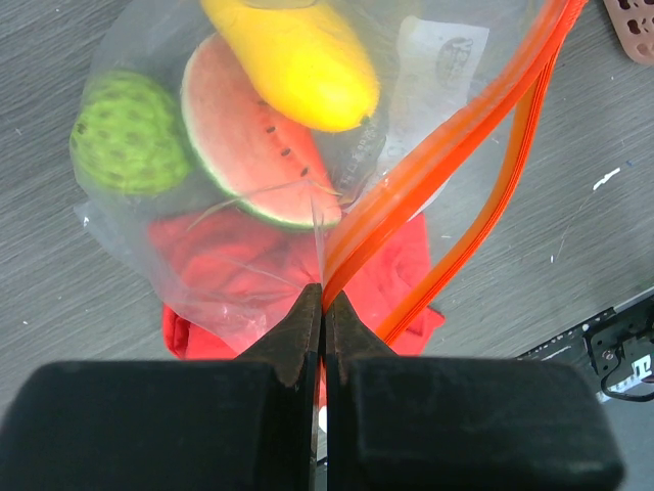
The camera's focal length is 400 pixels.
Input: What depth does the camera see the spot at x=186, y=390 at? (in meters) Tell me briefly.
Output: The distance from the camera to the spot at x=186, y=390 is 0.033 meters.
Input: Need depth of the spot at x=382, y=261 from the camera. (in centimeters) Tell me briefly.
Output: The spot at x=382, y=261 sits 29.6 centimeters from the camera.
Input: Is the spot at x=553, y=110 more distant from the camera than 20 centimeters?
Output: Yes.
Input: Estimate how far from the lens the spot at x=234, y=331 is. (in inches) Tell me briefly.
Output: The camera sees the spot at x=234, y=331 at a depth of 11.6 inches.
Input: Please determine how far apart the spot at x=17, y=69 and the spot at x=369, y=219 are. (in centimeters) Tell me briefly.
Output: As the crow flies, the spot at x=17, y=69 to the spot at x=369, y=219 is 29.0 centimeters.
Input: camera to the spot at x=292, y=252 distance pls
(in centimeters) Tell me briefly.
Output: From the viewpoint of this photo, the spot at x=292, y=252 is 29.4 centimeters away.
